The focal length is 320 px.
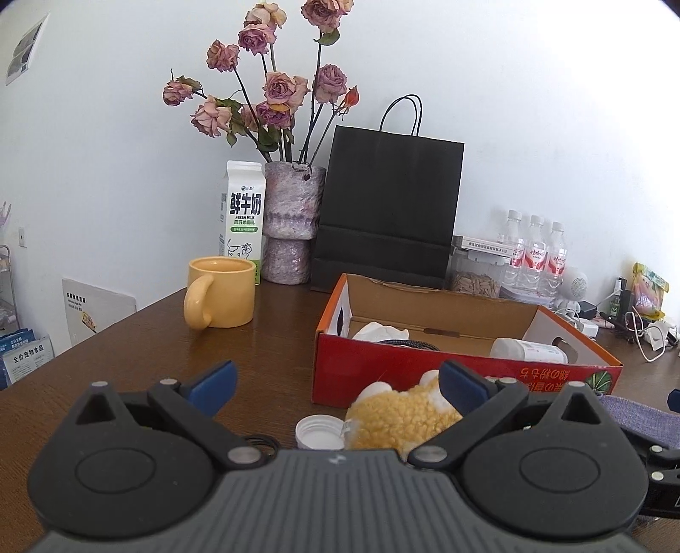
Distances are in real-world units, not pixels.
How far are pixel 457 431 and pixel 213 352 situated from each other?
1.050 feet

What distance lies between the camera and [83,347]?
275 millimetres

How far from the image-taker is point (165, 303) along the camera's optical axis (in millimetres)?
441

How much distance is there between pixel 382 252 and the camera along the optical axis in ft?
1.958

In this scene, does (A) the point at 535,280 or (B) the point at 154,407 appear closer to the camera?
(B) the point at 154,407

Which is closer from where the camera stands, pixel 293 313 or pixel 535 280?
pixel 293 313

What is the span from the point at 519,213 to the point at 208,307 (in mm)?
652

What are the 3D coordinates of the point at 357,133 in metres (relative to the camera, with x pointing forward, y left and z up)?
(0.561, -0.037, 0.289)

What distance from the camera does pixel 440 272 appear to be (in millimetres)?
587

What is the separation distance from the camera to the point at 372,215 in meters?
0.586

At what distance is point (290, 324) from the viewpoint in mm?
449

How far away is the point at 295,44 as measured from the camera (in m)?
0.610

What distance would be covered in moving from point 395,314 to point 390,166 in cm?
28.2

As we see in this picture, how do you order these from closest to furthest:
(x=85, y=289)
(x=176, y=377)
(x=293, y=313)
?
(x=176, y=377) → (x=293, y=313) → (x=85, y=289)

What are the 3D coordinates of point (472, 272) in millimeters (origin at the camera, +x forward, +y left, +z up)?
(585, -264, 22)

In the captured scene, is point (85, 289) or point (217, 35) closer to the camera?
point (217, 35)

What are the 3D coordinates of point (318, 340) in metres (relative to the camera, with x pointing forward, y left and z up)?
(0.253, 0.015, -0.046)

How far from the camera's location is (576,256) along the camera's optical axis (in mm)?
643

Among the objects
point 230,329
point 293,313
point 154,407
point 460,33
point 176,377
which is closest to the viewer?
point 154,407

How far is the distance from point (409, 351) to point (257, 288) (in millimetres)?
413

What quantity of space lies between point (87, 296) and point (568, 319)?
1394 millimetres

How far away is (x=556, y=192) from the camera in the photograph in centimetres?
61.7

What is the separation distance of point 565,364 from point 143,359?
0.426m
